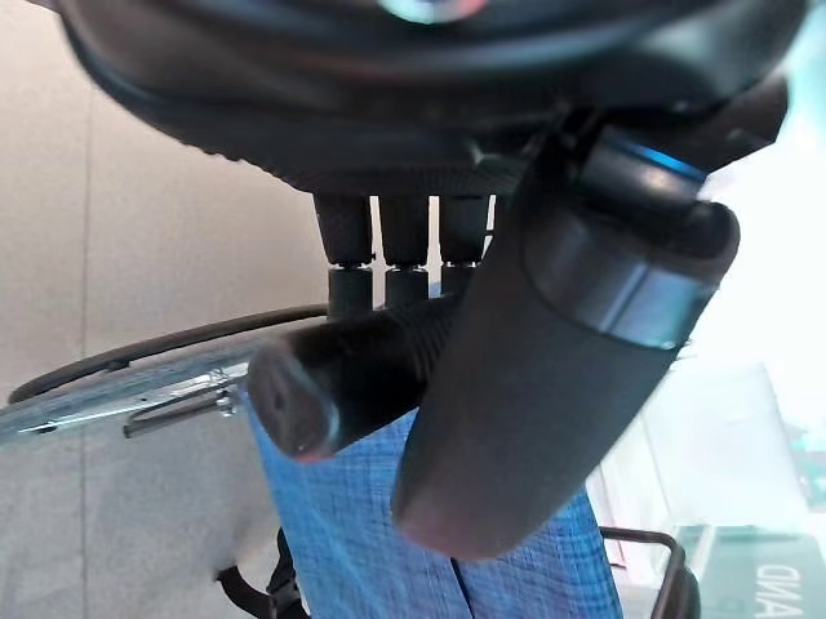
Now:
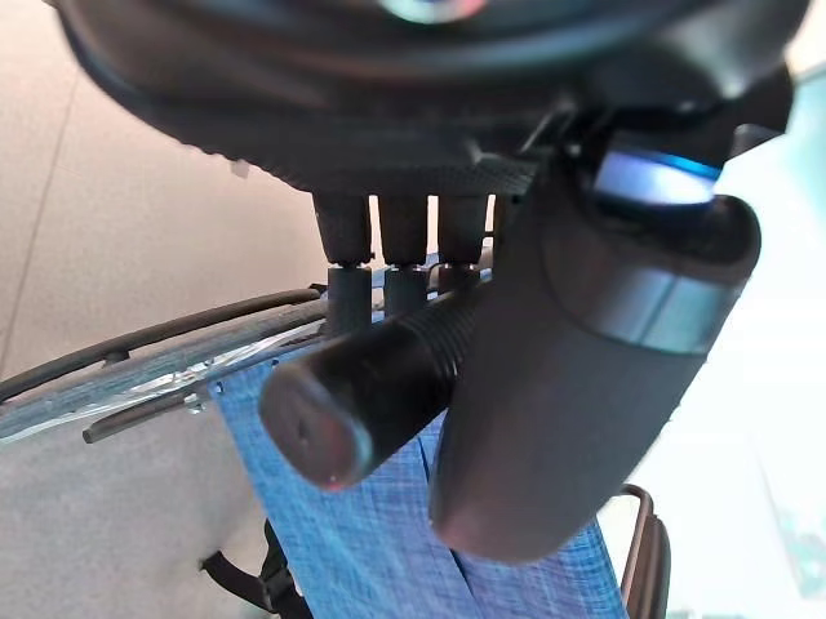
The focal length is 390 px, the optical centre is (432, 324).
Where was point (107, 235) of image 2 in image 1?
[150, 241]
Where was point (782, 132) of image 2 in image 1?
on the gripper
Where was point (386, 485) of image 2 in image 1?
hidden
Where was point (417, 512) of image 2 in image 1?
hidden
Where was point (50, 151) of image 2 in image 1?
[84, 164]
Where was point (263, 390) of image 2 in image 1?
on the gripper
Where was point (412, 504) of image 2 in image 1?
hidden
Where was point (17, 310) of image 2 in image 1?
[84, 323]
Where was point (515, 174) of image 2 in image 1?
on the gripper
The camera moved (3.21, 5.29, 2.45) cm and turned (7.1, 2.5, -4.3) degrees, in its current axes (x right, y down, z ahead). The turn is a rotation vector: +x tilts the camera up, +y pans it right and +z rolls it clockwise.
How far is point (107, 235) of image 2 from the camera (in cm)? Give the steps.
Match in image 1: (150, 241)
Lens distortion: small
Without the rotation = (150, 241) rotated by (-7.1, -2.5, 4.3) degrees = (135, 267)
Parallax in y = 267 − 235 = 32 px
Pixels from centre = 267 − 324 = -57 px
Depth = (focal length × move down − pixels from centre × move ahead) ÷ parallax = (390 × 5.29 − (-57) × 2.45) ÷ 32 = (2063.1 − (-139.65)) ÷ 32 = 2202.75 ÷ 32 = 68.8 cm
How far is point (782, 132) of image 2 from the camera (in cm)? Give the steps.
Match in image 1: it moves with the camera, so can't triangulate
Depth ≈ 5.6 cm
